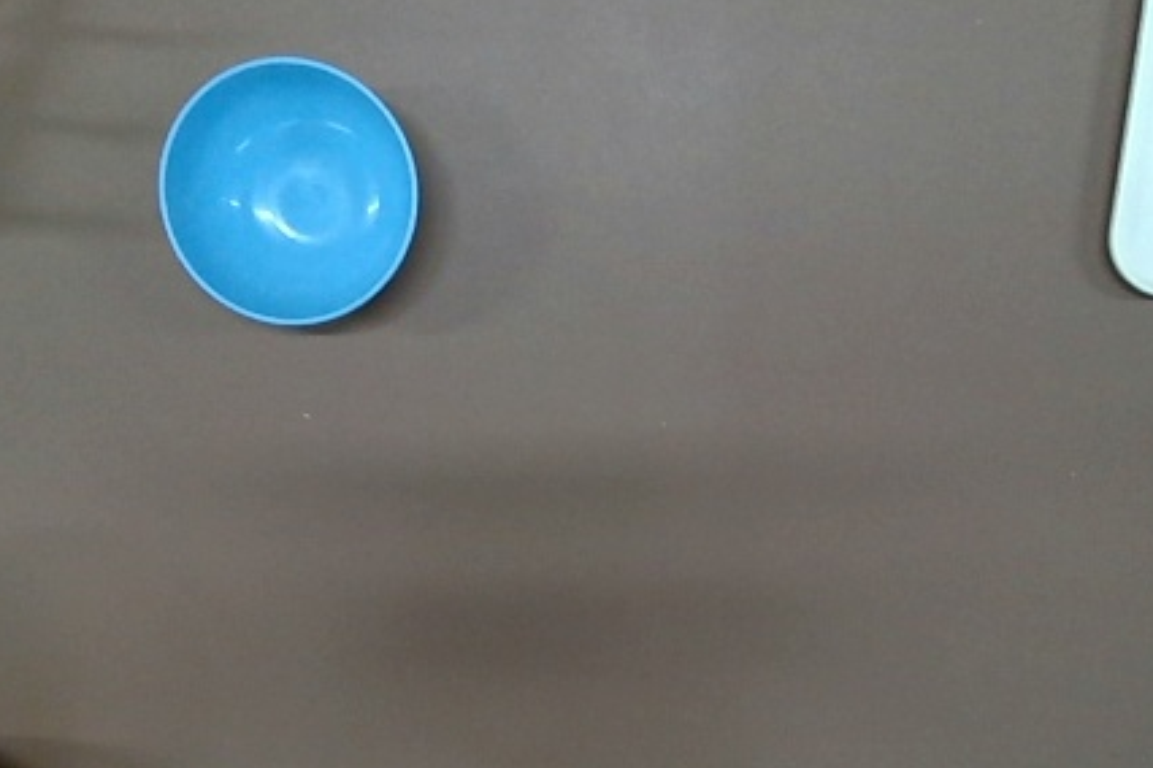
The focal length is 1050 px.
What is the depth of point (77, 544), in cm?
62.9
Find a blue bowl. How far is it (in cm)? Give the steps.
Pixel: (285, 185)
Endpoints: (289, 58), (289, 325)
Size in the image = 325 - 58 = 267 px
Actual size ≈ 13.6 cm
Distance = focal length * actual size / size in the image = 1050 * 13.6 / 267 = 53.5 cm
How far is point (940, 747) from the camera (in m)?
0.628
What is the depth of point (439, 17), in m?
0.563
